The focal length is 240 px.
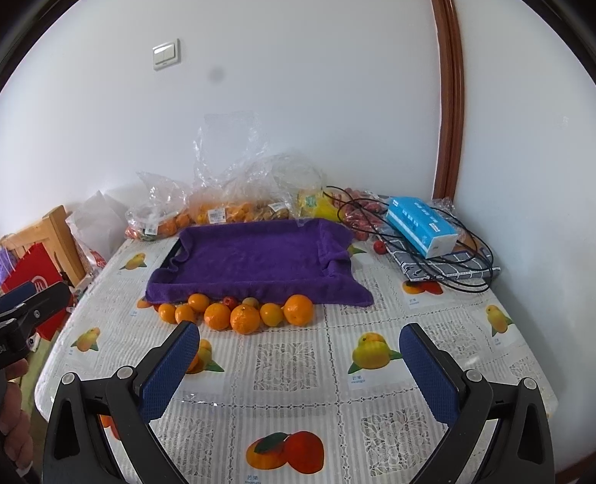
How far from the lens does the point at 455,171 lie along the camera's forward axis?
56.4 centimetres

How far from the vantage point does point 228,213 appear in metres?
0.572

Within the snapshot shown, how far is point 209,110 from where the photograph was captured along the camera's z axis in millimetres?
541

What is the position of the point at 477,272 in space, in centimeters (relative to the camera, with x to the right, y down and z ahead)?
(36.5, 5.6, 37.3)

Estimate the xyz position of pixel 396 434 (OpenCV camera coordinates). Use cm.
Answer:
(10.8, 20.7, 17.4)

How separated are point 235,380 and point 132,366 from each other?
0.550ft

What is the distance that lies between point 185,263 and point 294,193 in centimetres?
29.0

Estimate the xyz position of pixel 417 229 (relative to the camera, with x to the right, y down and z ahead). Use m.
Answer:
(0.237, -0.028, 0.425)

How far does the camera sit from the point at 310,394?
0.756 feet

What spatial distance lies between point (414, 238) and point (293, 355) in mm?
328

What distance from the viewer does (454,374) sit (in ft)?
0.203

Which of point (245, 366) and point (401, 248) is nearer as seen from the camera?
point (245, 366)

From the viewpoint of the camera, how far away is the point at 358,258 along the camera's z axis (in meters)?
0.447

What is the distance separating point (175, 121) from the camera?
0.545 meters

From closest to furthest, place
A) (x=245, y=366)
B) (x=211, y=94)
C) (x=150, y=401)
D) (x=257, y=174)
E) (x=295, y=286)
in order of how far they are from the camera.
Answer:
(x=150, y=401) < (x=245, y=366) < (x=295, y=286) < (x=257, y=174) < (x=211, y=94)

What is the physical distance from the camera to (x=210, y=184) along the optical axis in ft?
1.324

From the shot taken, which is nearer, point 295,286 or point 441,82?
point 295,286

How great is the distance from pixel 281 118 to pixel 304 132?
0.244 feet

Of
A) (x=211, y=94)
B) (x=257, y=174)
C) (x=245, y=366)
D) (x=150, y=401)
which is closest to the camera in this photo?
(x=150, y=401)

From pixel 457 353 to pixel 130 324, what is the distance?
524 mm

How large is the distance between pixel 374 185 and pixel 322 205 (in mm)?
215

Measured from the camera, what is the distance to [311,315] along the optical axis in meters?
0.319
